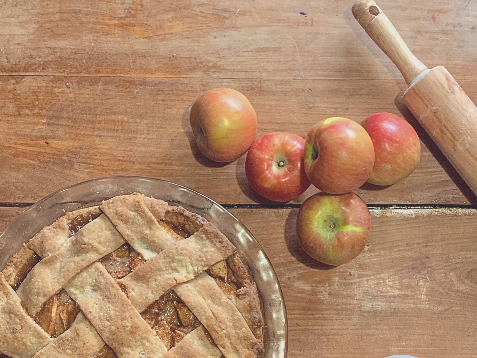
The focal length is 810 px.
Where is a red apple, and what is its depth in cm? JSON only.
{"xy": [338, 155], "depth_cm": 65.2}
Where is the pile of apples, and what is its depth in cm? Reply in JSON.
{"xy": [310, 165], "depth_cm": 67.1}
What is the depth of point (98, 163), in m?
0.709
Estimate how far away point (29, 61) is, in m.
0.712
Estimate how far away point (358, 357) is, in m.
0.706
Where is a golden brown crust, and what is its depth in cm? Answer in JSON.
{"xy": [124, 335], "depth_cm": 62.9}
